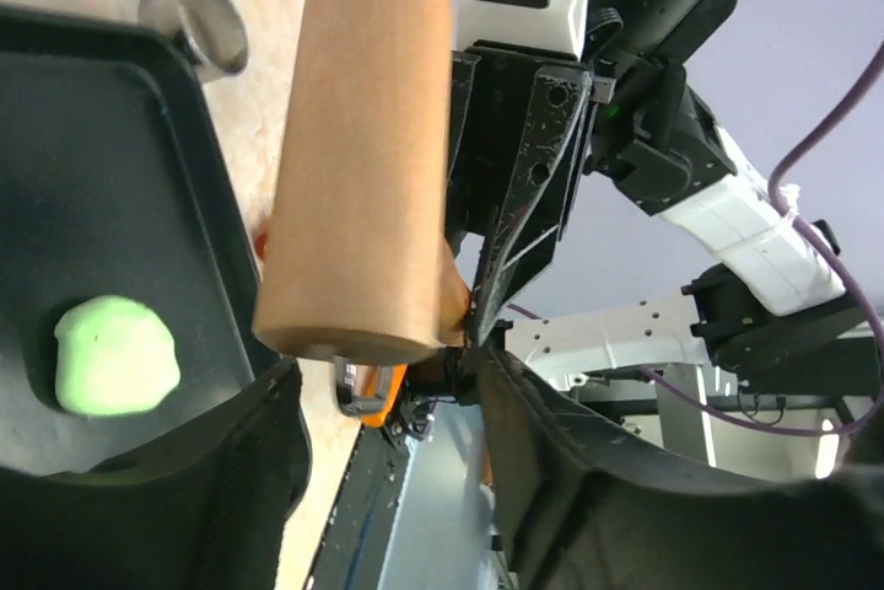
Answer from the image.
(1) how far is the barrel near [361, 184] off the gripper centerline, left or right? (in millimeters) Reply in plain English.
Solution: Something like 7 mm to the left.
